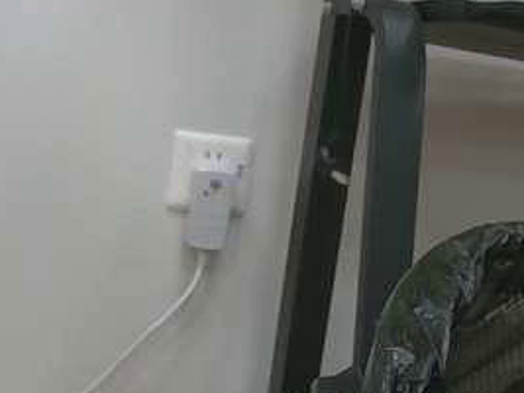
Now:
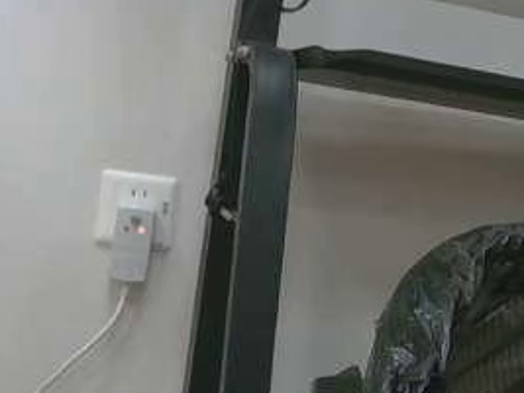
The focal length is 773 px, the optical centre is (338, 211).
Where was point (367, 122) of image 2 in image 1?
[443, 79]
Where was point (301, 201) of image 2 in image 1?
hidden
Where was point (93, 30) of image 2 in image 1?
out of view
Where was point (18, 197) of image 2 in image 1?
[88, 162]
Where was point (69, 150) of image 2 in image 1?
[141, 110]
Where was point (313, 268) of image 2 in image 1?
hidden
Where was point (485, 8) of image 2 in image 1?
out of view
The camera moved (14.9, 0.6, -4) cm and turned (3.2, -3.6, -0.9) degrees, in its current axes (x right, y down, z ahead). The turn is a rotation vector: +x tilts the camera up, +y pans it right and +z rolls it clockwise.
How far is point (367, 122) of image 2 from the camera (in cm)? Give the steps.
In image 1: (443, 79)
Lens distortion: small
With the camera's turn undone = (443, 79) rotated by (-3.2, 3.6, 0.9) degrees = (494, 124)
Disparity in x = 494 − 367 = 127 px
Pixels from centre = 494 − 338 = 156 px
Depth = (focal length × move right − pixels from centre × move ahead) ÷ disparity = (773 × 14.9 − 156 × (-4)) ÷ 127 = (11517.7 − (-624)) ÷ 127 = 12141.7 ÷ 127 = 95.6 cm
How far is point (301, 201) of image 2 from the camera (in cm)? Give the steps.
In image 1: hidden, so can't triangulate
Depth by eye ≈ 94.5 cm
